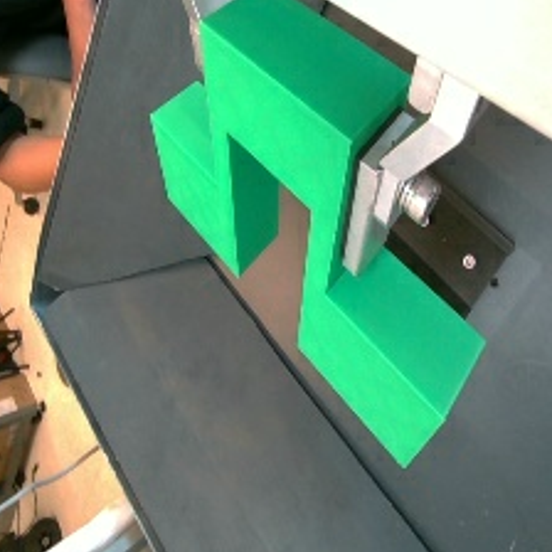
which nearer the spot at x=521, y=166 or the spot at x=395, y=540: The spot at x=521, y=166
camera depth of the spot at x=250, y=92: 11.8 cm
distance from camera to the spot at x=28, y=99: 226.3 cm
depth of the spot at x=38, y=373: 249.3 cm
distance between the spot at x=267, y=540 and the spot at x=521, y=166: 36.7 cm
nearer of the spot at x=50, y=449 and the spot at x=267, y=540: The spot at x=267, y=540
